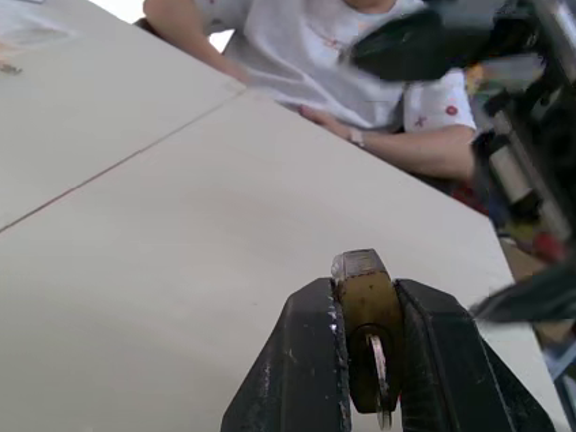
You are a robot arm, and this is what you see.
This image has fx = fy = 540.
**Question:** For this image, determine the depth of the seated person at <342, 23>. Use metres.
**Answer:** I'd say 0.944 metres.

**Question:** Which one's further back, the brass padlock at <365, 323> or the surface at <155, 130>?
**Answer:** Looks like the surface at <155, 130>.

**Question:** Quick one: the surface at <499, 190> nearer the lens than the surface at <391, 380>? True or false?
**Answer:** false

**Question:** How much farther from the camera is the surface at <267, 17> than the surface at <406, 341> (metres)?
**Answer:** Close to 0.866 metres.

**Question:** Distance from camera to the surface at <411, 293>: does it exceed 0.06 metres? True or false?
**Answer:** true

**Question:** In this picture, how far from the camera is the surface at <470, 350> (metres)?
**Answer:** Looks like 0.070 metres.

